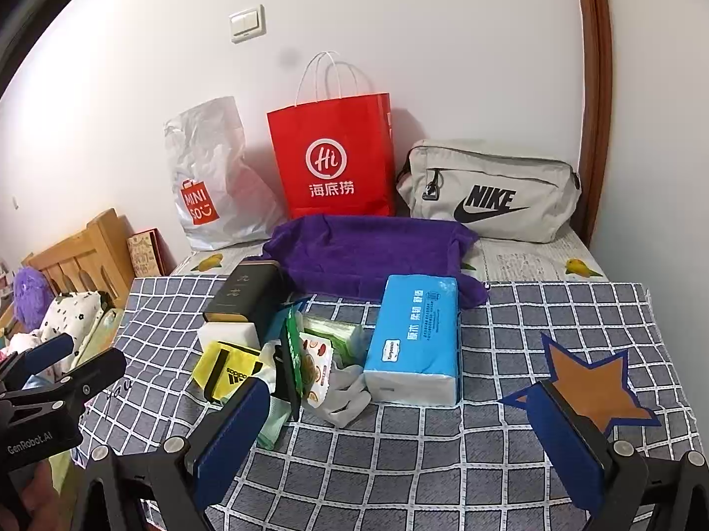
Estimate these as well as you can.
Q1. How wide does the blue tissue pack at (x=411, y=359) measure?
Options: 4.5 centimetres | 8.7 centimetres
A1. 8.7 centimetres

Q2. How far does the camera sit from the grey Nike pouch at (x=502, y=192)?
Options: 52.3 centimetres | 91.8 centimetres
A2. 52.3 centimetres

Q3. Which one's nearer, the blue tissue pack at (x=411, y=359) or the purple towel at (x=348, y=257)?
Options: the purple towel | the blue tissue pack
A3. the blue tissue pack

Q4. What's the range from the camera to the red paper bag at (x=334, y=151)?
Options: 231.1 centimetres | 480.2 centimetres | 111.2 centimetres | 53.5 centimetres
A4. 53.5 centimetres

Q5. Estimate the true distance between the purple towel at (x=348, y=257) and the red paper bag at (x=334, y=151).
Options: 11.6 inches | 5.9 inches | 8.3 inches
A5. 8.3 inches

